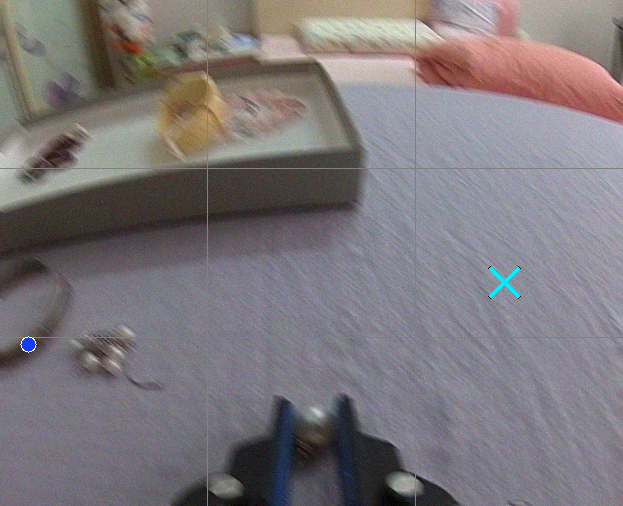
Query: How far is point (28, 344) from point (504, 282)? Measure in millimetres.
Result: 223 mm.
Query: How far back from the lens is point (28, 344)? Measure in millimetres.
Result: 139 mm.
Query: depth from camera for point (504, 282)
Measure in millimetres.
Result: 168 mm.
